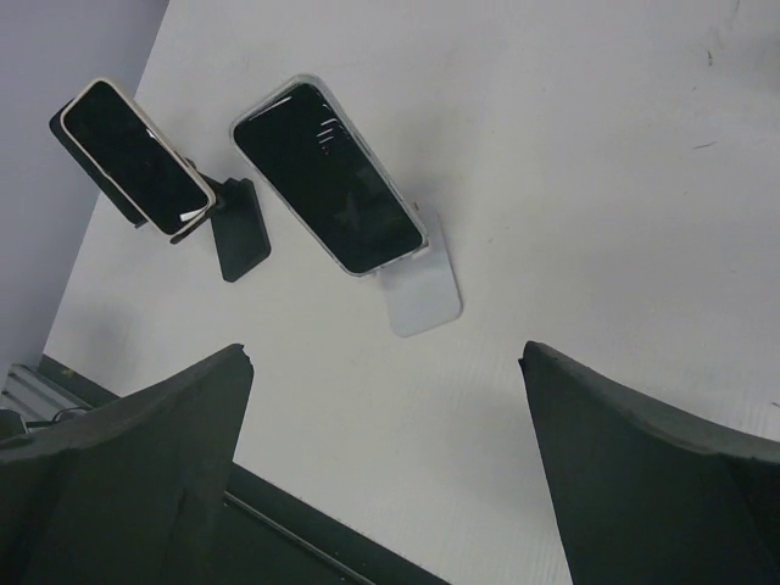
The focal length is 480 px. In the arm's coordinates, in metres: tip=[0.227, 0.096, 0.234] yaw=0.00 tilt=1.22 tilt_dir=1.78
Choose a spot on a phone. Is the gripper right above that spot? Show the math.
Phone: pixel (299, 139)
Going straight down, the gripper lands at: (548, 400)
Gap right in the image ~ -0.109 m
Gap up in the image ~ 0.159 m
Image right, in the arm's axes = (cos(yaw), sin(yaw)) = (cos(0.00), sin(0.00)) = (1.000, 0.000)
Image up, in the arm's axes = (-sin(yaw), cos(yaw)) = (0.000, 1.000)
Move = gap right * image right + gap up * image up = -0.109 * (1.000, 0.000) + 0.159 * (0.000, 1.000) = (-0.109, 0.159) m
Target = tip + move = (0.227, 0.096) + (-0.109, 0.159) = (0.118, 0.255) m
Length of the move = sqrt((-0.109)**2 + 0.159**2) = 0.193 m
Lined up (within 0.02 m)? 0.193 >= 0.02, so no
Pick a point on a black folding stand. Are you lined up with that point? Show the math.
Black folding stand: pixel (241, 243)
Going straight down, the gripper lands at: (548, 400)
Gap right in the image ~ -0.319 m
Gap up in the image ~ 0.185 m
Image right, in the arm's axes = (cos(yaw), sin(yaw)) = (cos(0.00), sin(0.00)) = (1.000, 0.000)
Image up, in the arm's axes = (-sin(yaw), cos(yaw)) = (0.000, 1.000)
Move = gap right * image right + gap up * image up = -0.319 * (1.000, 0.000) + 0.185 * (0.000, 1.000) = (-0.319, 0.185) m
Target = tip + move = (0.227, 0.096) + (-0.319, 0.185) = (-0.092, 0.281) m
Length of the move = sqrt((-0.319)**2 + 0.185**2) = 0.369 m
Lined up (within 0.02 m)? 0.369 >= 0.02, so no
